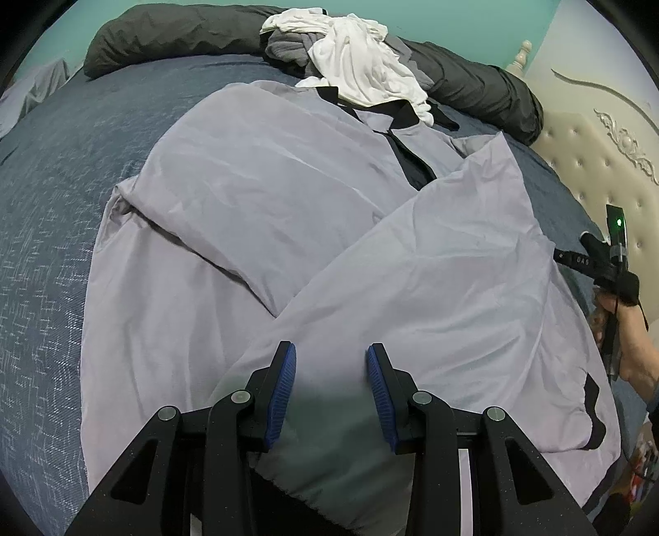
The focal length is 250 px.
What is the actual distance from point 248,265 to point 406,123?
36.0 centimetres

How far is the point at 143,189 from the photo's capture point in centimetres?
13.0

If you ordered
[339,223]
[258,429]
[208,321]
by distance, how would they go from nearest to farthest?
[258,429] < [208,321] < [339,223]

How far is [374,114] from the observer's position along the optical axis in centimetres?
34.8

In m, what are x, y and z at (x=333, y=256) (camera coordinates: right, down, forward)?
(0.001, -0.014, 0.157)

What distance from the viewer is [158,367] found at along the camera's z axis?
9.8 centimetres

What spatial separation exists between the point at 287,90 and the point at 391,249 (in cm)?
30.7

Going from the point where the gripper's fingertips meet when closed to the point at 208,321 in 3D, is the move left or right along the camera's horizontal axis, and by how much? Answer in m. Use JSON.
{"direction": "left", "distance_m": 0.064}

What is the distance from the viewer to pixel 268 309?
0.132 m

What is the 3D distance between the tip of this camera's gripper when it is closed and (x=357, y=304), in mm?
26

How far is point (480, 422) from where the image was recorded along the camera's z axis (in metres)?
0.063

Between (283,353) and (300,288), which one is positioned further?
(300,288)

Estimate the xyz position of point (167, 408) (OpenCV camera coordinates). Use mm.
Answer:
(-55, 43, 63)

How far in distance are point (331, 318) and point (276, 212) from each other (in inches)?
3.11

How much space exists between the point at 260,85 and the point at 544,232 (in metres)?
0.540

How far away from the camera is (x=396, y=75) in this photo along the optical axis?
465 mm

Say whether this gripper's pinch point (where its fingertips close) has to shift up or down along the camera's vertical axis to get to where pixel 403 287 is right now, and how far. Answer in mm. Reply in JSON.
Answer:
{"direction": "up", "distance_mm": 30}

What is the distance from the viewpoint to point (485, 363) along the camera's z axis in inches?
5.46

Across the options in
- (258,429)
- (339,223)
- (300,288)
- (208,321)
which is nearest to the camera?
(258,429)

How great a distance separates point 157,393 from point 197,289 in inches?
2.40

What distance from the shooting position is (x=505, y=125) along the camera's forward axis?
2.300 ft

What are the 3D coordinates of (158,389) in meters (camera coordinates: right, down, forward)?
(-0.084, 0.054, 0.093)

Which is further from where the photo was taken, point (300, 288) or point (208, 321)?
point (300, 288)

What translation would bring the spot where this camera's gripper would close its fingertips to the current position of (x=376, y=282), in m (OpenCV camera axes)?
(0.026, -0.033, 0.010)

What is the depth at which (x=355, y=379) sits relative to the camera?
0.380ft

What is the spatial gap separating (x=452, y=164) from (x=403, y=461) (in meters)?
0.365

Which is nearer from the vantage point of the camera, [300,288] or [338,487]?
[338,487]
